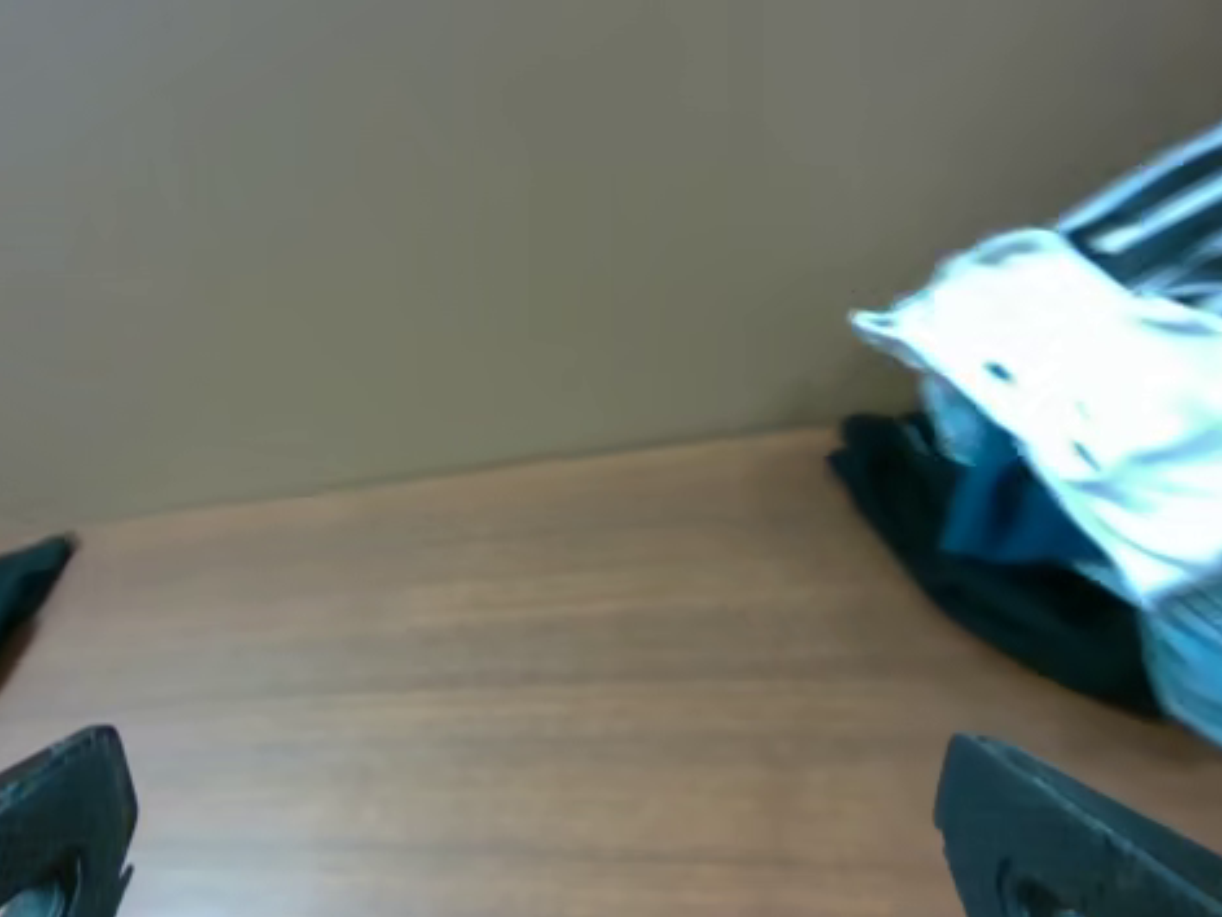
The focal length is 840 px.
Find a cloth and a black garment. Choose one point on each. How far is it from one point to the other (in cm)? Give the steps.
Cloth: pixel (1187, 457), depth ≈ 29.2 cm
Black garment: pixel (1036, 610), depth ≈ 35.7 cm
Gap in the image plane ≈ 6.7 cm
Depth gap = 35.7 − 29.2 = 6.5 cm
Straight-line distance = √(gap in the image plane² + depth gap²) = √(6.7² + 6.5²) = 9.3 cm
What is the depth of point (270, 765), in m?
0.458
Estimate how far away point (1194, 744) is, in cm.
32.6
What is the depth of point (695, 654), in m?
0.441
